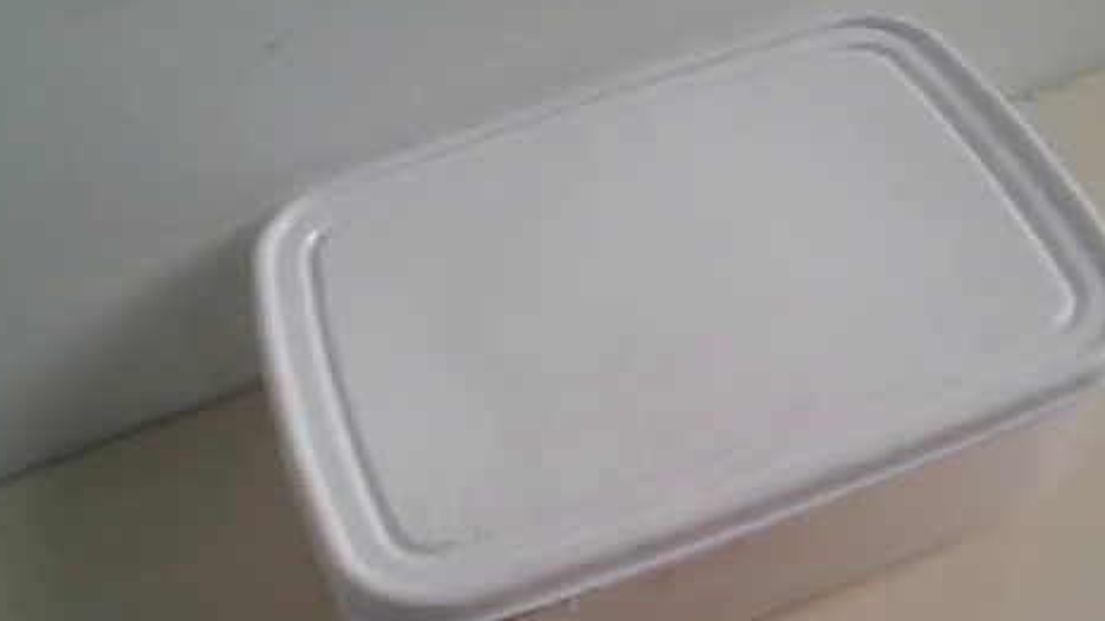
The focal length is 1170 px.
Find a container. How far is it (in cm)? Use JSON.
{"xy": [705, 311], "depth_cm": 25.6}
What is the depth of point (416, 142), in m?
0.285
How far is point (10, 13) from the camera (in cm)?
21.8
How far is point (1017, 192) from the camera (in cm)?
26.6
